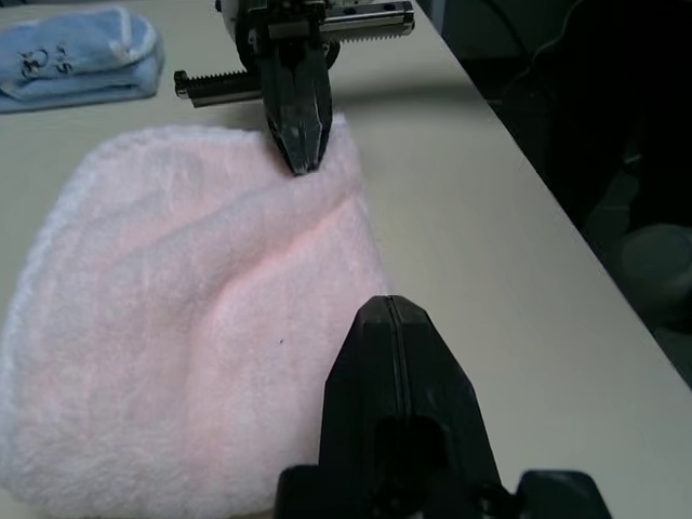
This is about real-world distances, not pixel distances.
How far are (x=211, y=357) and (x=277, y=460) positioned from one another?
3.4cm

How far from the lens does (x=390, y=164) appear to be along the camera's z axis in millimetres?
288

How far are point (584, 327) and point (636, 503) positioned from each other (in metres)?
0.072

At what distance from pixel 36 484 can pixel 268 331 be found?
0.214 ft

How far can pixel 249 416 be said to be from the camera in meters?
0.119

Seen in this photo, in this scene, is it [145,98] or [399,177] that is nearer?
[399,177]

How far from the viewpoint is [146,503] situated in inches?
4.13

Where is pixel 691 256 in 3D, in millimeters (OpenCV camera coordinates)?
(304, -7, 373)

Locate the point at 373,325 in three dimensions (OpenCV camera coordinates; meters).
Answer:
(0.006, 0.013, 0.093)

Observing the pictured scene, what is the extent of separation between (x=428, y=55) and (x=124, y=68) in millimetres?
283

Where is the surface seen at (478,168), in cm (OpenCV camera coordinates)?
(8.7, -6.4, 28.2)

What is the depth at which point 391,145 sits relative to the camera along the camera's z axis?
30.6cm

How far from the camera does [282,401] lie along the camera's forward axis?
0.122 metres

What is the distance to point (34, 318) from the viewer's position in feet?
0.370

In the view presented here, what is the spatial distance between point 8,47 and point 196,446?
0.438 m

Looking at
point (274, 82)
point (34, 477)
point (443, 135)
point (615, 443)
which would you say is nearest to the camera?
point (34, 477)

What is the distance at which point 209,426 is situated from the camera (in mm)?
115

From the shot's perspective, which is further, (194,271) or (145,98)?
(145,98)

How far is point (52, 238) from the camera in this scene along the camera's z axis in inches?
5.17

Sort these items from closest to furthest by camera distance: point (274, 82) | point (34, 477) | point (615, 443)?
point (34, 477) < point (615, 443) < point (274, 82)

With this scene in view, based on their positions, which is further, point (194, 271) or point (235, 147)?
point (235, 147)

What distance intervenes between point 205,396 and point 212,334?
0.017 meters

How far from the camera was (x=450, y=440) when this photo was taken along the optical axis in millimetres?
70
